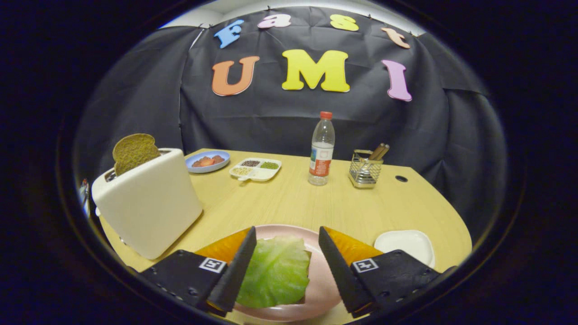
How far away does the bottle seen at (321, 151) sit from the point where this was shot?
~386 mm
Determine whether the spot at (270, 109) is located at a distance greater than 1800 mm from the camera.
no
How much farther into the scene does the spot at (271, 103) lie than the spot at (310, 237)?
~503 mm
